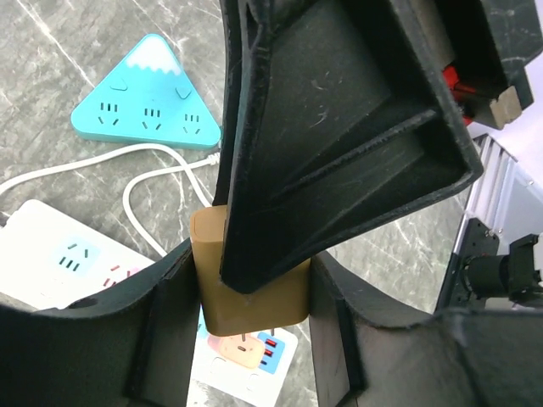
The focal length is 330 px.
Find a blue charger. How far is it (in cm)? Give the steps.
Position in the image: (146, 102)
Endpoints: (101, 140), (191, 84)
Apparent size = √((191 - 101)² + (140 - 84)²) = 106 px
Actual size ≈ 11.4 cm
Depth = focal length · actual size / apparent size = 330 · 11.4 / 106 = 35.5 cm
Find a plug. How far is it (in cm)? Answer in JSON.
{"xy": [280, 304], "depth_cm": 12.2}
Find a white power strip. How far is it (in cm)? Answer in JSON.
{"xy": [57, 262], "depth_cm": 29.0}
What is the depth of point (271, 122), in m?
0.08
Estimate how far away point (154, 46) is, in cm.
35.5
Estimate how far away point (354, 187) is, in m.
0.09
